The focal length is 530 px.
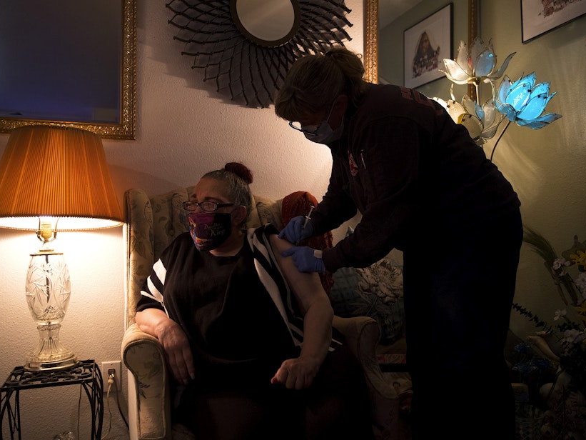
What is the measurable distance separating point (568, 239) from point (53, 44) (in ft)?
7.21

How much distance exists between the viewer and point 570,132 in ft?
7.06

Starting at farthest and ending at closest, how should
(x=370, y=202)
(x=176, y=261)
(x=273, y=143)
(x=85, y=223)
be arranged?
(x=273, y=143)
(x=85, y=223)
(x=176, y=261)
(x=370, y=202)

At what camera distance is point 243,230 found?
172 cm

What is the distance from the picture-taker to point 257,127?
2.34 metres

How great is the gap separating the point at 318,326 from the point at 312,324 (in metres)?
0.02

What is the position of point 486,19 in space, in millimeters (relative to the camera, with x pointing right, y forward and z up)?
(966, 2615, 1000)

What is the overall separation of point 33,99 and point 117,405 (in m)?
1.22

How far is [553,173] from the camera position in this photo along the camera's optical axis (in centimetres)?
224

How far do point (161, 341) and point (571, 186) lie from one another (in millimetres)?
1731

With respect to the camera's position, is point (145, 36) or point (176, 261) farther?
point (145, 36)

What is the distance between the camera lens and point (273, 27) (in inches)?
91.1

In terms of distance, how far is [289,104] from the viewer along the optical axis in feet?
4.47

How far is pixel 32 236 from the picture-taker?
2025mm

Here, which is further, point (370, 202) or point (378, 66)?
point (378, 66)

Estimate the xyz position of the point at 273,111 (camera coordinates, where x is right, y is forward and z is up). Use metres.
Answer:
(-0.09, 2.37, 0.49)

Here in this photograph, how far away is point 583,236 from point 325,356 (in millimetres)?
1315

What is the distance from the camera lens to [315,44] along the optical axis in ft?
7.90

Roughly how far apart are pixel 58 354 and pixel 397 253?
141cm

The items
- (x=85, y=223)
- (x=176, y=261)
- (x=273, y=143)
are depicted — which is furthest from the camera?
(x=273, y=143)

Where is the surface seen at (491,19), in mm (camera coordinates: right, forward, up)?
(980, 2585, 989)

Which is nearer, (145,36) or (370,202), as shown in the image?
(370,202)

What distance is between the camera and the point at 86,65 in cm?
208
